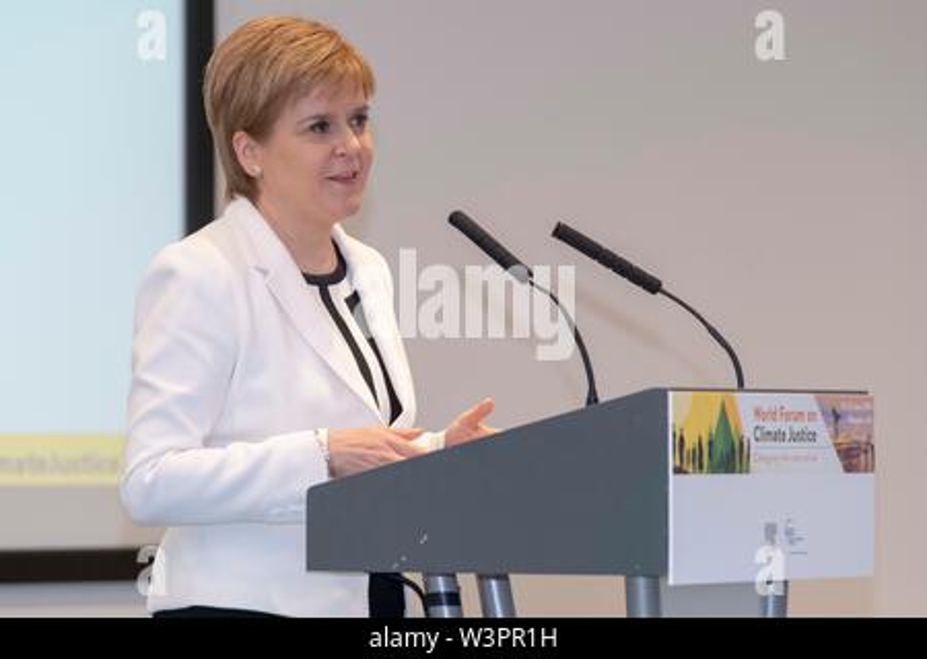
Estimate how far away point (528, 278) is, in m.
6.711
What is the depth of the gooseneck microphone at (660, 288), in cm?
665.3
